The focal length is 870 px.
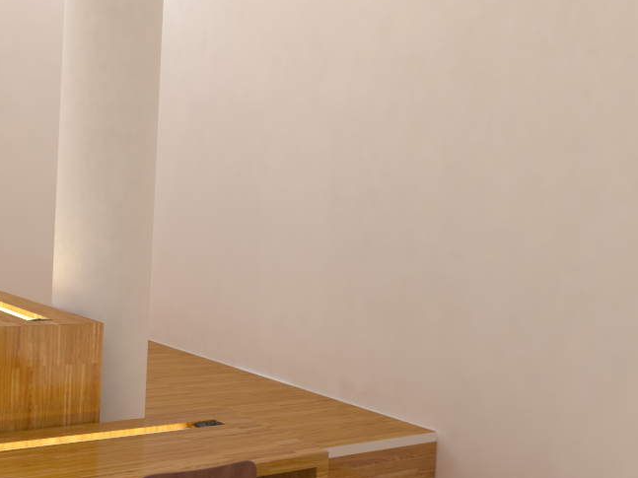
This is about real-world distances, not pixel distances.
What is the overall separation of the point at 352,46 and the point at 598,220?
6.74 feet

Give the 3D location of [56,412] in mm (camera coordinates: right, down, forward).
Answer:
(-974, 647, 3328)

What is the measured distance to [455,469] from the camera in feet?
14.2

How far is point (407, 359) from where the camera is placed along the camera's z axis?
15.2 feet

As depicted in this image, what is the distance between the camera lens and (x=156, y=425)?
3389 millimetres

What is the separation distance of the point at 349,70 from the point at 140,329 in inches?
80.9

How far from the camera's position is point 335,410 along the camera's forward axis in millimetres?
4841

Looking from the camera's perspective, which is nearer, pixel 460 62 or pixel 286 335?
pixel 460 62

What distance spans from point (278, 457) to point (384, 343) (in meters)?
1.89

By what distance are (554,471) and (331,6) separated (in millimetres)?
3018

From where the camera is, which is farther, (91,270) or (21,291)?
(21,291)

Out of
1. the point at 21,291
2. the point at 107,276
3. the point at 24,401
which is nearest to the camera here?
the point at 24,401

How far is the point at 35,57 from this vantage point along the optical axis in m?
6.84

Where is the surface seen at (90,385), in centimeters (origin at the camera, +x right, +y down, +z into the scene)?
(-87, 56, 340)

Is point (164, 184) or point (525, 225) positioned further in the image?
point (164, 184)

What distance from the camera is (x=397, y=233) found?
4.73 m

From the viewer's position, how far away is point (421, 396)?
14.9 feet

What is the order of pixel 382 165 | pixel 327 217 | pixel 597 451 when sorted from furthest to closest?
1. pixel 327 217
2. pixel 382 165
3. pixel 597 451

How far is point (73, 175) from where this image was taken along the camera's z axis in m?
3.87

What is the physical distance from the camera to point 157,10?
3986 mm

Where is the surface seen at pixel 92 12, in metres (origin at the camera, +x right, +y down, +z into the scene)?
(-0.97, -0.98, 3.84)

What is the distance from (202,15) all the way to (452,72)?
286cm

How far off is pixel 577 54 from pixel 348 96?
1.67m
